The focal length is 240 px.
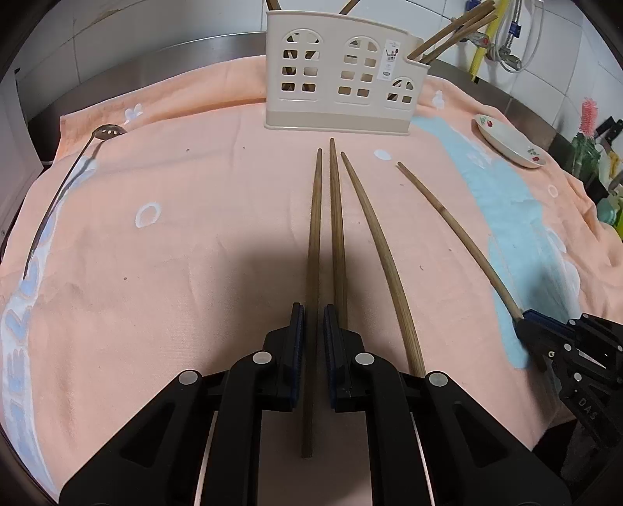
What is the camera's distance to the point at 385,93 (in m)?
0.226

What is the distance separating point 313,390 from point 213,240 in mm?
109

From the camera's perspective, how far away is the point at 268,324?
0.121m

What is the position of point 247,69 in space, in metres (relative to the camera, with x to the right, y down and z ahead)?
(-0.094, -0.259, 0.258)

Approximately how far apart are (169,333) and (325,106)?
0.258 metres

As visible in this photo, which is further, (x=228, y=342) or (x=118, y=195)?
(x=118, y=195)

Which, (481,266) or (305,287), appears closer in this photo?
(305,287)

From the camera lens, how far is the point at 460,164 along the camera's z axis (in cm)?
25.9

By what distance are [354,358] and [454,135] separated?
0.412 m

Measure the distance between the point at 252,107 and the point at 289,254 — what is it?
0.258 m

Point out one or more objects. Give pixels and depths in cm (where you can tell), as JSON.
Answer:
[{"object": "slotted metal ladle", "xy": [62, 182]}, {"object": "cream utensil holder", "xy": [343, 81], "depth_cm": 20.9}, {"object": "floral dish", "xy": [510, 141]}, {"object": "peach towel", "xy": [175, 233], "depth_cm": 14.8}]

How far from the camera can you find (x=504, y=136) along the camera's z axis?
14.52 inches

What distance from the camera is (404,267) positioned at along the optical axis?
0.493 feet

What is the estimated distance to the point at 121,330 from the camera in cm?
10.3

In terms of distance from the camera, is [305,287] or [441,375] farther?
[305,287]

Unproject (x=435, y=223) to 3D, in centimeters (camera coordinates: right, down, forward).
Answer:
(10.1, -2.3, 18.0)

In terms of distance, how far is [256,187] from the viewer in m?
0.181

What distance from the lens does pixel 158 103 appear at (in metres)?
0.250
